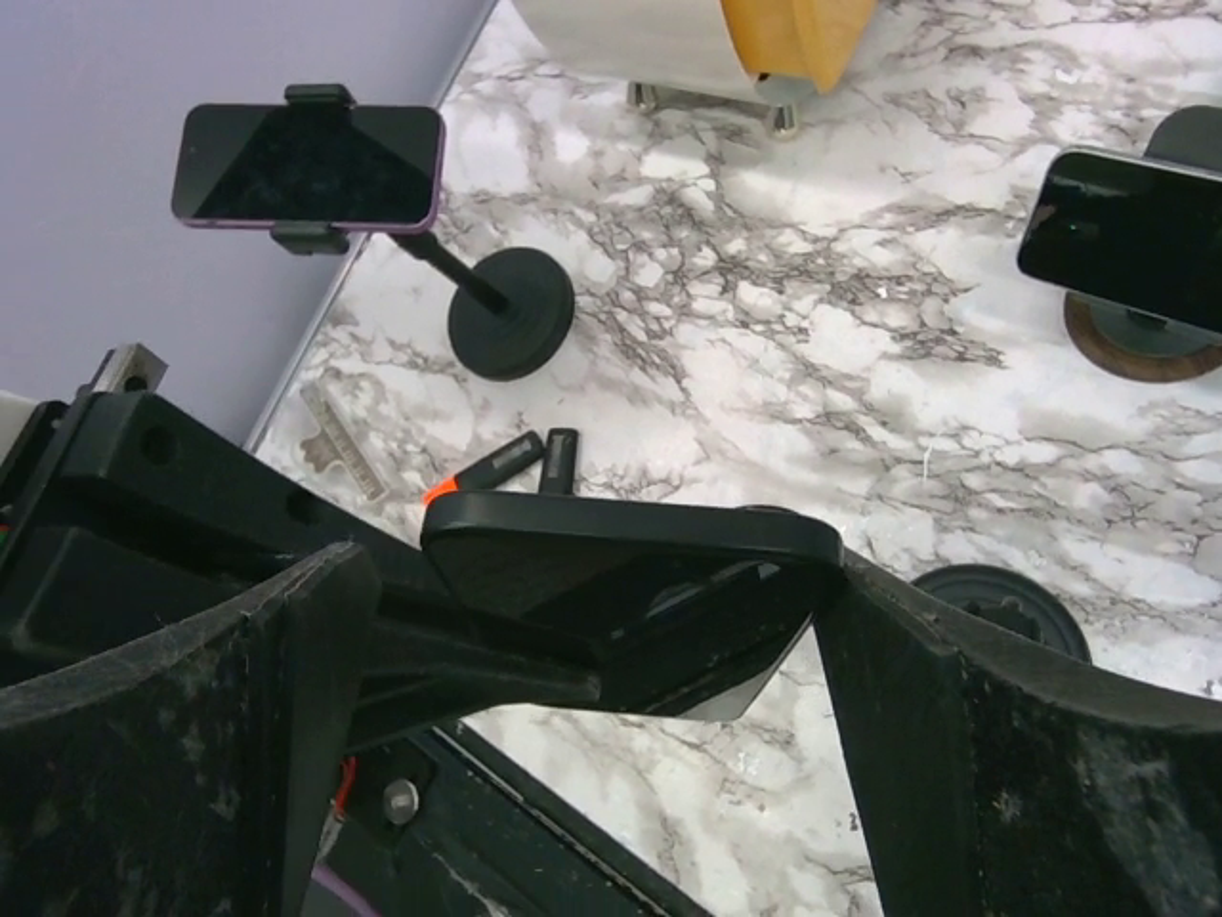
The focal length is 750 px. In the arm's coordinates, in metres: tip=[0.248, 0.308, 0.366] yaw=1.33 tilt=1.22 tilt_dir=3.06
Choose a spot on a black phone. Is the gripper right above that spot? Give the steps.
Black phone: pixel (684, 602)
Spot straight below the gripper: (587, 562)
Error right in the image ≈ 0.019 m
Error up in the image ≈ -0.009 m
Image right, in the arm's axes = (cos(yaw), sin(yaw)) = (cos(1.33), sin(1.33)) = (0.238, 0.971)
Image up, in the arm's axes = (-sin(yaw), cos(yaw)) = (-0.971, 0.238)
Move = error right × image right + error up × image up = 0.019 × (0.238, 0.971) + (-0.009) × (-0.971, 0.238) = (0.013, 0.016) m
Target = tip + move = (0.248, 0.308) + (0.013, 0.016) = (0.261, 0.324) m
Length of the move = √(0.013² + 0.016²) = 0.021 m
Lined up (within 0.02 m)? 0.021 ≥ 0.02, so no
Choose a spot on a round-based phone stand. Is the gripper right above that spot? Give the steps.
Round-based phone stand: pixel (995, 593)
Spot straight below the gripper: (587, 562)
Error right in the image ≈ 0.088 m
Error up in the image ≈ 0.030 m, ignoring height (the point only appears below the landing spot because of the viewpoint)
Image right, in the arm's axes = (cos(yaw), sin(yaw)) = (cos(1.33), sin(1.33)) = (0.238, 0.971)
Image up, in the arm's axes = (-sin(yaw), cos(yaw)) = (-0.971, 0.238)
Move = error right × image right + error up × image up = 0.088 × (0.238, 0.971) + 0.030 × (-0.971, 0.238) = (-0.008, 0.093) m
Target = tip + move = (0.248, 0.308) + (-0.008, 0.093) = (0.240, 0.401) m
Length of the move = √((-0.008)² + 0.093²) = 0.093 m
Lined up (within 0.02 m)? 0.093 ≥ 0.02, so no
